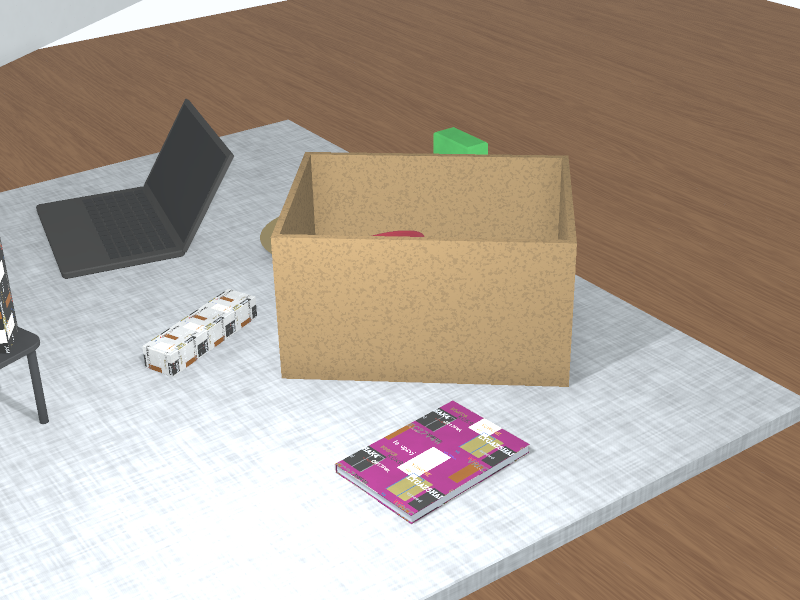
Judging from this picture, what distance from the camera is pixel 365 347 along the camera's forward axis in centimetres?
167.8

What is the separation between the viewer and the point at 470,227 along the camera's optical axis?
6.223ft

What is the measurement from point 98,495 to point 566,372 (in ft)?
2.092

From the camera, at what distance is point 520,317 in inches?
64.36

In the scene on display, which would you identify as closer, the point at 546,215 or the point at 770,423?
the point at 770,423

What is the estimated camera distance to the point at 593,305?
188.1 cm

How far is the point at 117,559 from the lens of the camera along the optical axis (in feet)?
4.544

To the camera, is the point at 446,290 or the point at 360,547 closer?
the point at 360,547

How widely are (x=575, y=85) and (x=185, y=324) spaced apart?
12.562 ft

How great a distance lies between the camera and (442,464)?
1509 mm

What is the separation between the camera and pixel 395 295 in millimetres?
1634

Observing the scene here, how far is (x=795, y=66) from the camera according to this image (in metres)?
5.492

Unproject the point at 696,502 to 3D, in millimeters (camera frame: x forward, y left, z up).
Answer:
(2783, -676, -461)

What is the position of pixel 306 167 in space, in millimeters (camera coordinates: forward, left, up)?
(1823, 140, 198)

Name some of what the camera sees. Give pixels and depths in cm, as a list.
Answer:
- book [431, 460]: 151.6 cm
- box [199, 332]: 175.7 cm

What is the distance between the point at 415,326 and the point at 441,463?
22.2 cm

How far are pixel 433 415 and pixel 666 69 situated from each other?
4224mm
